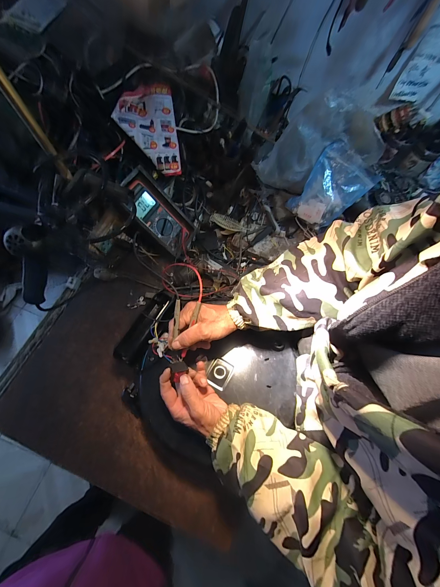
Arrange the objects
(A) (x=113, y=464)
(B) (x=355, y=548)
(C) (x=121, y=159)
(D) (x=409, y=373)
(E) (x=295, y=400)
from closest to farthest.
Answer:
(D) (x=409, y=373) < (B) (x=355, y=548) < (E) (x=295, y=400) < (A) (x=113, y=464) < (C) (x=121, y=159)

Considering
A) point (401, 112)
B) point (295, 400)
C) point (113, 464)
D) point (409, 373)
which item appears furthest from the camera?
point (401, 112)

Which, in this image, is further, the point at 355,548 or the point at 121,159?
the point at 121,159

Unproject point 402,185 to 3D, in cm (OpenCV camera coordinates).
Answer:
(60.9, -36.1, 78.8)

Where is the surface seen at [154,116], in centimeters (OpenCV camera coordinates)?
(-17.3, -46.9, 62.7)

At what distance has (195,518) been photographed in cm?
47.2

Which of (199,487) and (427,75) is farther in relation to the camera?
(427,75)

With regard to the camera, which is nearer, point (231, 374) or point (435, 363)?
point (435, 363)

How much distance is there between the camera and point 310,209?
0.634 meters

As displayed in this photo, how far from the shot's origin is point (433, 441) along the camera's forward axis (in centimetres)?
13.1

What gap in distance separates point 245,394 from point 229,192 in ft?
1.855

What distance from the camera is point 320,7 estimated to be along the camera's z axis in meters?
0.576

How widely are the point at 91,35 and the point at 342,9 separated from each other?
61.1 centimetres

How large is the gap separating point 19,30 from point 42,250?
602mm

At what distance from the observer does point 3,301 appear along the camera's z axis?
4.529ft

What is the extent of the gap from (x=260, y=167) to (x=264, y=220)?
0.486ft

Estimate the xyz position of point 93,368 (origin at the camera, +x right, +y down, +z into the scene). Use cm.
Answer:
(-29.8, 17.6, 55.7)

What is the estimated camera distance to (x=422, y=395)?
0.669ft

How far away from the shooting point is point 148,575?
0.489m

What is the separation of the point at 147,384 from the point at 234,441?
0.213 m

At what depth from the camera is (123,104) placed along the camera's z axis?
0.588m

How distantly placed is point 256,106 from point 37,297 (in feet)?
2.414

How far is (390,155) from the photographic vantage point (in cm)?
76.0
